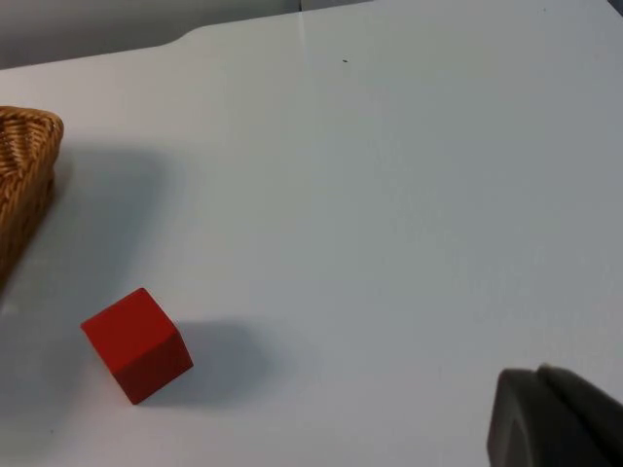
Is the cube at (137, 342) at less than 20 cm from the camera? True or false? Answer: false
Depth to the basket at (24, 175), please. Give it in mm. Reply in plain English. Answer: Measured from the camera, the basket at (24, 175) is 491 mm away.
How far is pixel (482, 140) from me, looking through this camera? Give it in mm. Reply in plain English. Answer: Pixel (482, 140) has a depth from the camera of 575 mm.
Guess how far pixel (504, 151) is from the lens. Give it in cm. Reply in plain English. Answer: The camera sees pixel (504, 151) at a depth of 56.3 cm.
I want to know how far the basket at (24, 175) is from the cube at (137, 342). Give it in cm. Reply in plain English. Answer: The distance of the basket at (24, 175) from the cube at (137, 342) is about 19.7 cm.
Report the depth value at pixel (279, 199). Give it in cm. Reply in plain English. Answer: Seen from the camera, pixel (279, 199) lies at a depth of 54.3 cm.
